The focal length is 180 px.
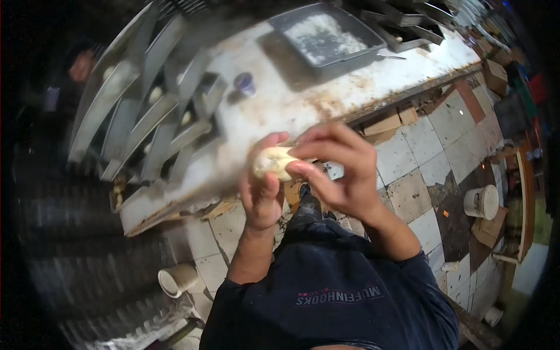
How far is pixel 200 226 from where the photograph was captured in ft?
4.836

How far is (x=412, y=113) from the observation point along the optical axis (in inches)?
31.63

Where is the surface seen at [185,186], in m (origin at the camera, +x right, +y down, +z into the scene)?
(-0.394, 0.057, 0.628)

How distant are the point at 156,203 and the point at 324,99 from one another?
32.39 inches

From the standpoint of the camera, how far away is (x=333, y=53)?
1.877 ft

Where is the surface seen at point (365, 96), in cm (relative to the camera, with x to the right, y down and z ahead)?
(27.3, -26.2, 53.1)

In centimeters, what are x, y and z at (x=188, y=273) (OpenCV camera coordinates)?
(-98.6, 102.9, 141.4)

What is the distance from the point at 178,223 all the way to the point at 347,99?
70.11 inches

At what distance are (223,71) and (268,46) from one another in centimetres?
21.9

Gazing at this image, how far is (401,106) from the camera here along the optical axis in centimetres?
77.6

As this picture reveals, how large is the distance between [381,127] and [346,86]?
40.7cm

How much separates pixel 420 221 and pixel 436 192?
0.965 ft

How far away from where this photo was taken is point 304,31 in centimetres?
59.1

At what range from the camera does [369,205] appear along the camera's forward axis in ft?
0.642

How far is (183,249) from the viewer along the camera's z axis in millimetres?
1474

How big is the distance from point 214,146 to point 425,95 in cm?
149.2

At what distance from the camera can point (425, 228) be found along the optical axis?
1165 mm

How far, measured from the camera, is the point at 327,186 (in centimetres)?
19.5
